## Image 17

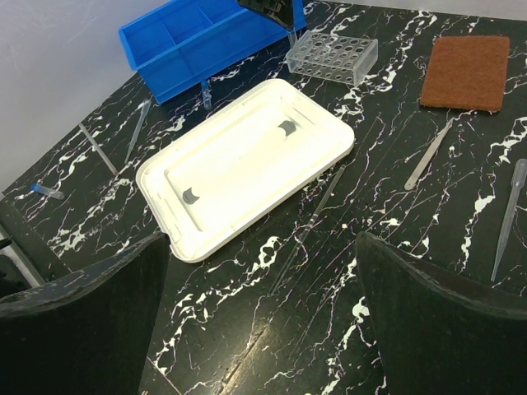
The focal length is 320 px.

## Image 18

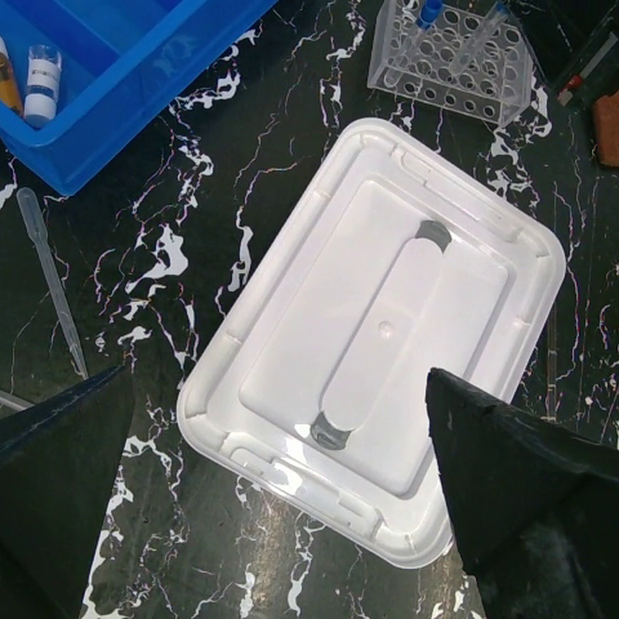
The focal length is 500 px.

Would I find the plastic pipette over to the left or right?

left

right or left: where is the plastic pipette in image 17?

right

